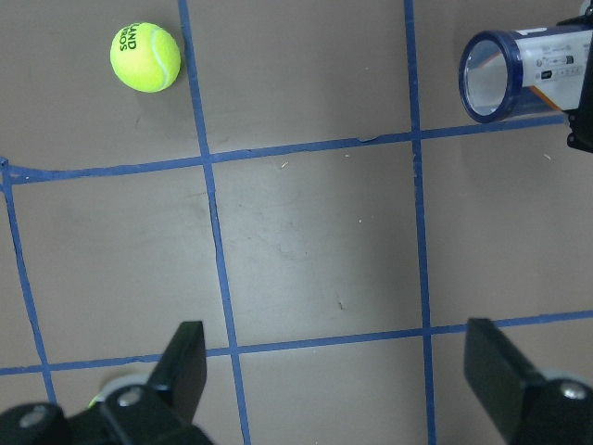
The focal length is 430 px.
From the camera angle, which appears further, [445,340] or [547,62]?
[445,340]

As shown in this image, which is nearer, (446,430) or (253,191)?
(253,191)

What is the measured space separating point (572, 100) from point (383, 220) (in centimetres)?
22.0

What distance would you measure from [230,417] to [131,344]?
0.157 meters

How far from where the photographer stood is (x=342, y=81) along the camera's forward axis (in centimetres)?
47.7

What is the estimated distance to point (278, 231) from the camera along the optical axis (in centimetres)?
51.0

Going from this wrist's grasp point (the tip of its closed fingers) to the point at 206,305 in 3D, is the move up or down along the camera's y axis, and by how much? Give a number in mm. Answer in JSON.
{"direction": "down", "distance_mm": 64}

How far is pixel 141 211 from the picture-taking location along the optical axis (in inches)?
19.88

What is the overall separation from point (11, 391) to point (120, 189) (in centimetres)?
30.7

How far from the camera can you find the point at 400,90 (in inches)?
18.83

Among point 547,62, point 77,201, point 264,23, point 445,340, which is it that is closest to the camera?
point 547,62

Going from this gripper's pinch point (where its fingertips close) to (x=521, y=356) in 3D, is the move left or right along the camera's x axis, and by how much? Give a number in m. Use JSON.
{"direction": "right", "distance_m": 0.047}

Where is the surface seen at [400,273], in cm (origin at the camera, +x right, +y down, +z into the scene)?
(11.6, 6.2, 52.0)

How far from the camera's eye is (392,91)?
1.570 feet

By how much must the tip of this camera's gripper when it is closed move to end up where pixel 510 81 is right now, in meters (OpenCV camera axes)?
(0.160, -0.155, 0.199)

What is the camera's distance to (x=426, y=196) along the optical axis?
50.2 cm

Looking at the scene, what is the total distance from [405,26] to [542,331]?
39.9 centimetres

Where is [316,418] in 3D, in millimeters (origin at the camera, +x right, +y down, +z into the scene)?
(16, 255, 559)

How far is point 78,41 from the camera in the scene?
46.8 centimetres

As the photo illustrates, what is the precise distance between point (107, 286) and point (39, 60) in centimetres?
26.5

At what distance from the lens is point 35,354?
0.541m

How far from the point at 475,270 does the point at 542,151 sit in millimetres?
155

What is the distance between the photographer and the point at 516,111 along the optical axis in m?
0.377

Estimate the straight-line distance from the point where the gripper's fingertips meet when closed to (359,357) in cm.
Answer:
40.9

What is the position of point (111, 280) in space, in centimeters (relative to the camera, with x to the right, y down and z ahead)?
(-23.2, 7.1, 52.2)

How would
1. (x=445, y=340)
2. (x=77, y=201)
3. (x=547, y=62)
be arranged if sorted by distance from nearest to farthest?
1. (x=547, y=62)
2. (x=77, y=201)
3. (x=445, y=340)

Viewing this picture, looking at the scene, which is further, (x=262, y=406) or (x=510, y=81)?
(x=262, y=406)
